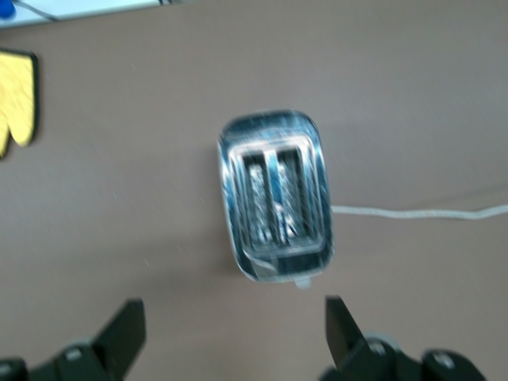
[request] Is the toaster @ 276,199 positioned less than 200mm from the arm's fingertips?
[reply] no
